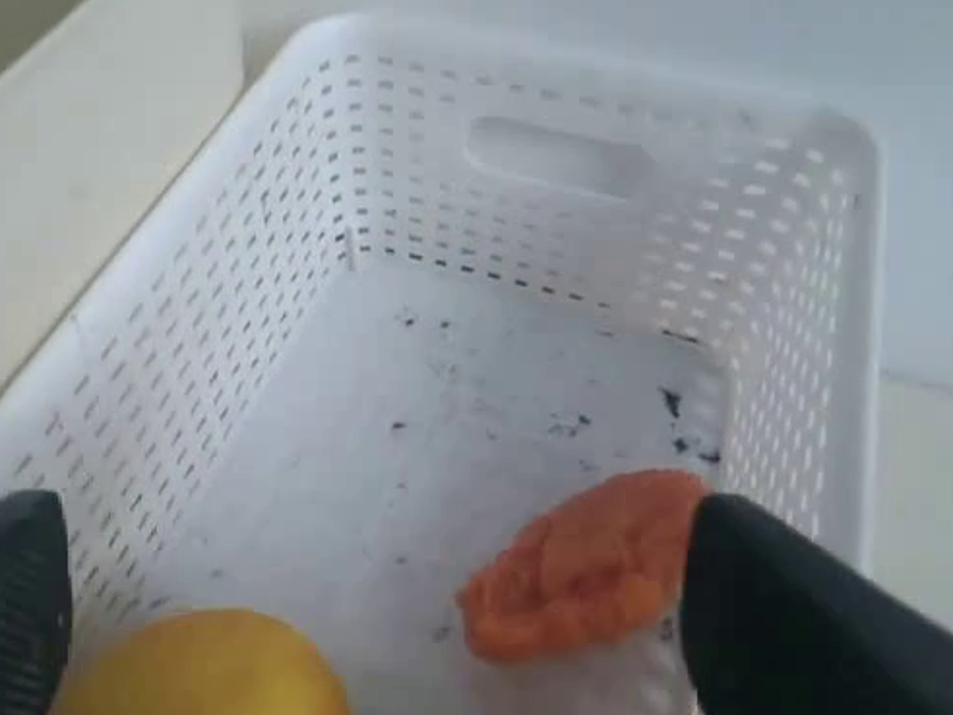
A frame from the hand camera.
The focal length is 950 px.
**Question:** Before approaching the white basket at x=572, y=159, how far must I move horizontally and vertically to be lined up in cm? Tell me briefly.
**Answer:** Approximately 5.6 cm right and 1.6 cm up.

**Question:** how much further does the gripper need to advance to be level with the white basket
(in cm) Tell me briefly.
**Answer:** 15.4 cm or so.

